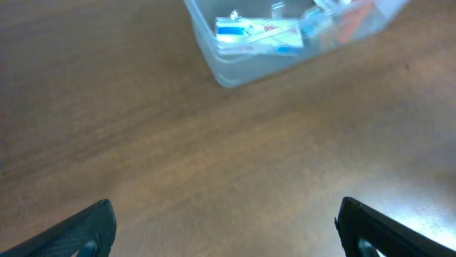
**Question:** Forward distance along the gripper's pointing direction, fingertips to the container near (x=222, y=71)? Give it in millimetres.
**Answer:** 228

